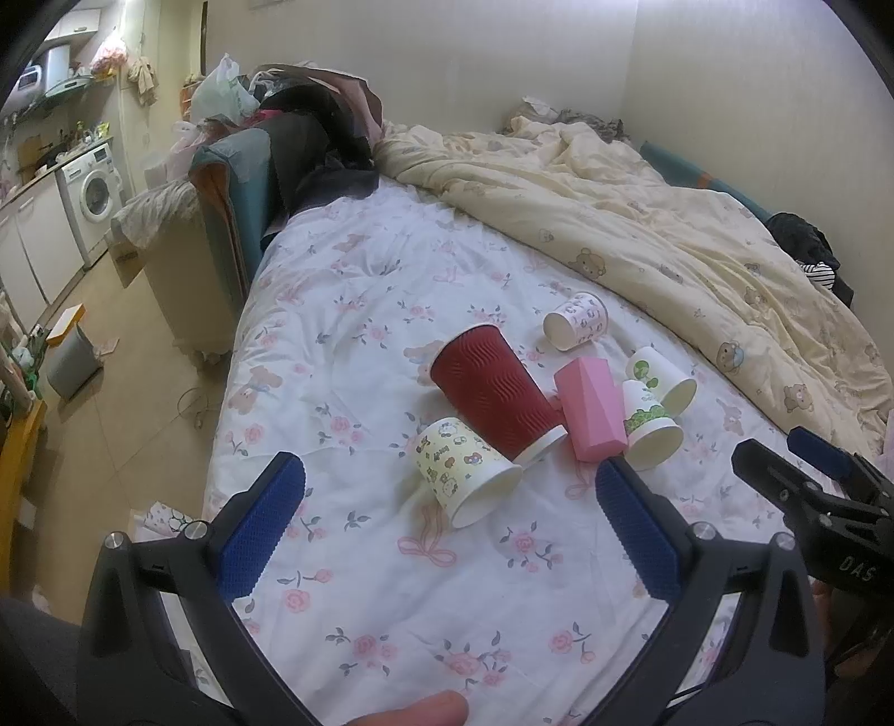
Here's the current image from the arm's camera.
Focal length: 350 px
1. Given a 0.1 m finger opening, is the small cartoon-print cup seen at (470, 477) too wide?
no
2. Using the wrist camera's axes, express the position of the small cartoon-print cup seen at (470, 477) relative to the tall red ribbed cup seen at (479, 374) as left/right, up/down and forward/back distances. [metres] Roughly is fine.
0.01 m to the left, 0.07 m down, 0.08 m back
